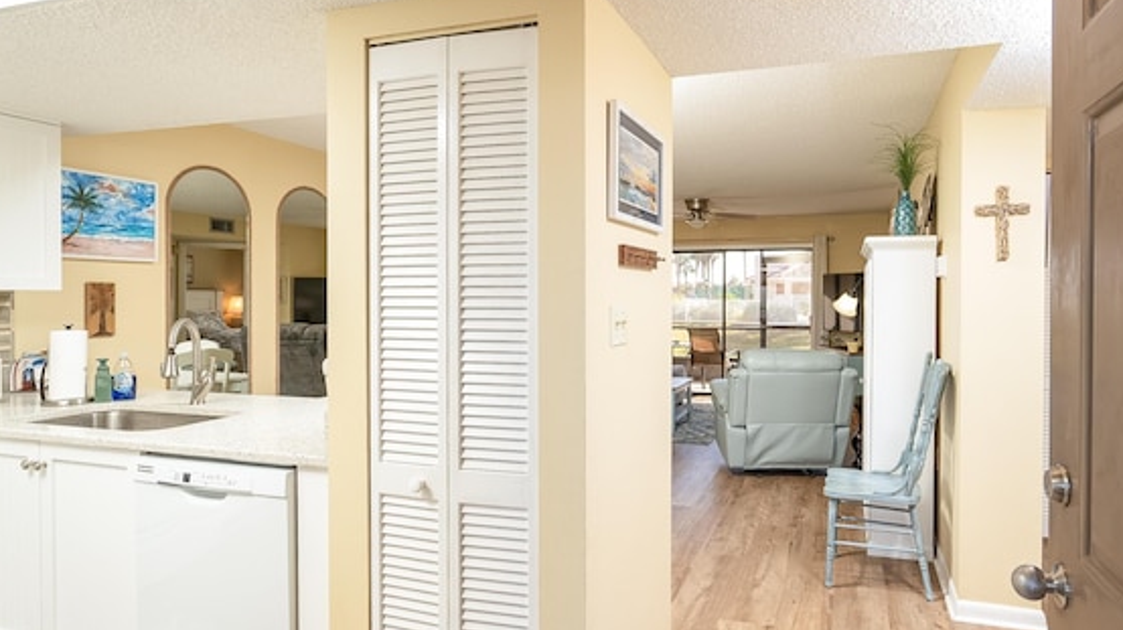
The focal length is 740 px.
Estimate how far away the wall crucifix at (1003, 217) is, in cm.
300.8
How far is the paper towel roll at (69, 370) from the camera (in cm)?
315.8
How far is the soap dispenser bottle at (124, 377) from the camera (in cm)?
336.5
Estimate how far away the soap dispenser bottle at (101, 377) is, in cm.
331.1
